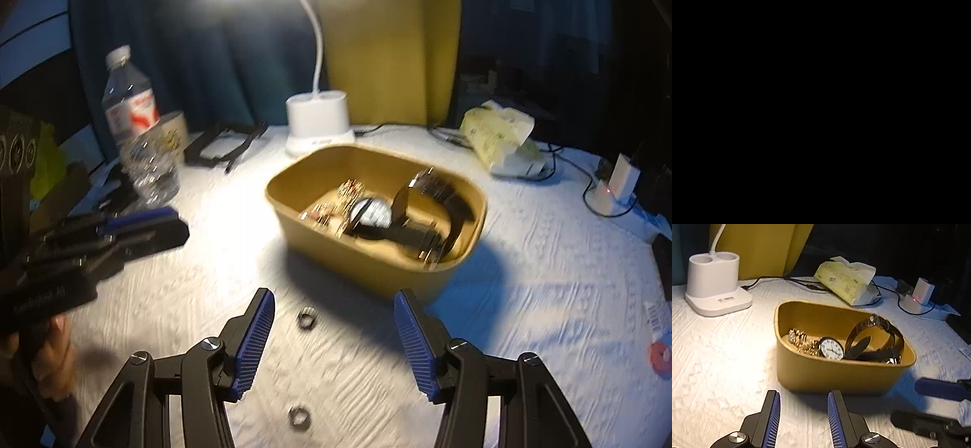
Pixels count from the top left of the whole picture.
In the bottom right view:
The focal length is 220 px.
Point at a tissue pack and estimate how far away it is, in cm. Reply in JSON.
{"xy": [847, 281], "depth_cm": 41.8}
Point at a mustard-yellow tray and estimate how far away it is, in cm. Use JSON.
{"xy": [835, 380], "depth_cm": 21.4}
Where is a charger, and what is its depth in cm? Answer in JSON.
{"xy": [922, 293], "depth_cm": 48.3}
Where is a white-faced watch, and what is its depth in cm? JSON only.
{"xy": [832, 349], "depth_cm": 27.2}
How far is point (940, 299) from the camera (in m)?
0.515
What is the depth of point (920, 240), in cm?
85.5
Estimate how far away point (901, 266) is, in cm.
76.9
